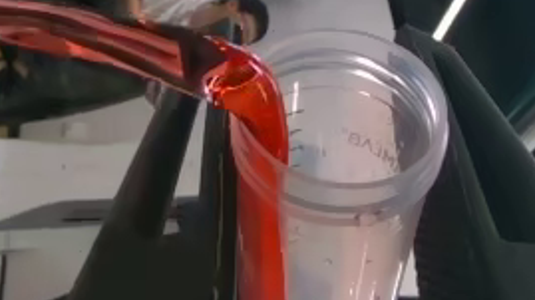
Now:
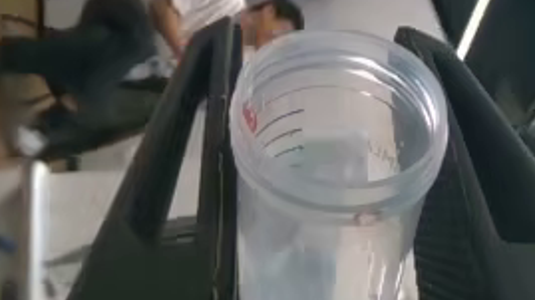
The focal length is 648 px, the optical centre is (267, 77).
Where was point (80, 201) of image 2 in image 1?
[19, 169]
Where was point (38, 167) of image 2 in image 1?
out of view
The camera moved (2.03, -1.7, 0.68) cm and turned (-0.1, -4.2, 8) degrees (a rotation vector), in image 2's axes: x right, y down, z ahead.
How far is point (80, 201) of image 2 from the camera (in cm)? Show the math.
Match in image 1: (19, 169)
Lens distortion: small
Without the rotation = (19, 169) rotated by (0.1, 4.2, -8) degrees = (87, 195)
Disparity in x = 87 − 80 = 7 px, too small to triangulate
Depth by eye ≈ 192.1 cm
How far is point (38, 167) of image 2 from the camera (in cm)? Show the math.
Match in image 1: out of view, so can't triangulate
Depth by eye ≈ 193.1 cm
